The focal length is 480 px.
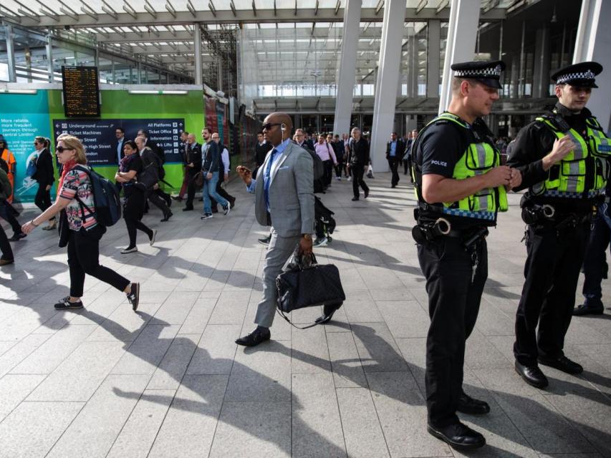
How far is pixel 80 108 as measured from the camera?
39.7 feet

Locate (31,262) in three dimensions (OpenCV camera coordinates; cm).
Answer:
(-396, 48, 685)

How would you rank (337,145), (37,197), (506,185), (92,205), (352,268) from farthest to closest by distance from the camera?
(337,145), (37,197), (352,268), (92,205), (506,185)

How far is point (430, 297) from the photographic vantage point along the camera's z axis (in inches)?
101

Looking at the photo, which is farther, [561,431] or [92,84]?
[92,84]

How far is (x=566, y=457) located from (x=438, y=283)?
1.08 meters

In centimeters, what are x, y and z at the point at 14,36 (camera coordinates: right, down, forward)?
(-801, -531, 1306)

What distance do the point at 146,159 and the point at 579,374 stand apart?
7939 mm

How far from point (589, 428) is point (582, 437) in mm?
117

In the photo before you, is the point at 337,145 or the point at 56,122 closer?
the point at 56,122

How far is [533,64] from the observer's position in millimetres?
29106

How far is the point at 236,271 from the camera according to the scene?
6158 millimetres

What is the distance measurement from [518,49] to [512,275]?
2915 centimetres

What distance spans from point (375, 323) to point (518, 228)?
5.50 m

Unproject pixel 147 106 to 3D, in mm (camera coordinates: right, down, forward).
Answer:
(-4143, -3209, 12562)

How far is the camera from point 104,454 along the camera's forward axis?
255 centimetres

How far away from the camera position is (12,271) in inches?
251

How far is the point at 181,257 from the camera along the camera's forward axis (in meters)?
6.93

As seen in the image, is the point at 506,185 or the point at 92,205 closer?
the point at 506,185

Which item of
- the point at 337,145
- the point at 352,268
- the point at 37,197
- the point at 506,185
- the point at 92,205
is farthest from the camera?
the point at 337,145

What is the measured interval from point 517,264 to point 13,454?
228 inches

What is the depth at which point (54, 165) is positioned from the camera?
12148mm

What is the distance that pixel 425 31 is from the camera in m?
29.4
